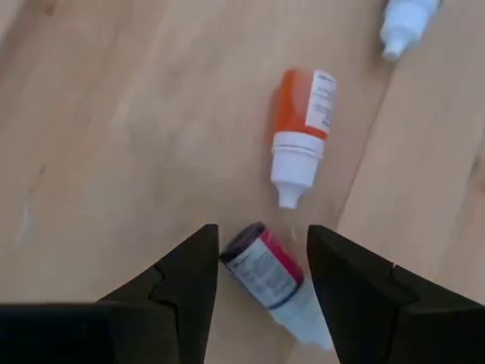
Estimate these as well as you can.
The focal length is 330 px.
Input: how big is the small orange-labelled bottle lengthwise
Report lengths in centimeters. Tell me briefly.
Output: Somewhere around 4.8 centimetres.
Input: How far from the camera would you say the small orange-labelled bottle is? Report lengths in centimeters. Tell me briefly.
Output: Approximately 11.0 centimetres.
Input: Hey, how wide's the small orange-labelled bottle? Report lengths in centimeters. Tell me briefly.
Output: That'd be about 1.7 centimetres.
